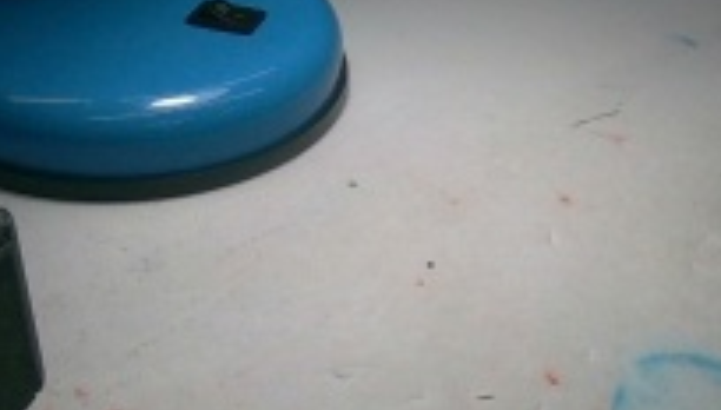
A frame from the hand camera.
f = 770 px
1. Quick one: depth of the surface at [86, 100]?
Roughly 208 mm
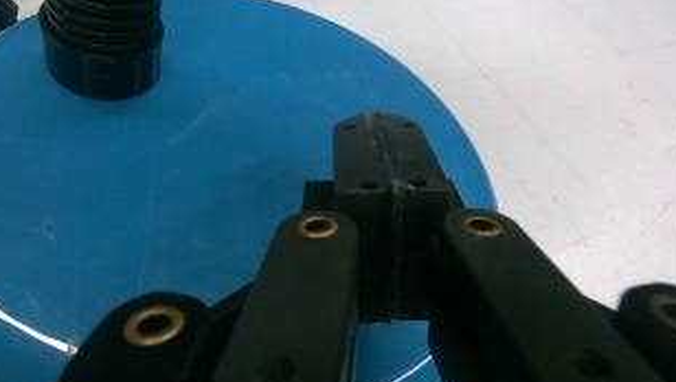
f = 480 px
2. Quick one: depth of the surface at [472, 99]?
Roughly 198 mm
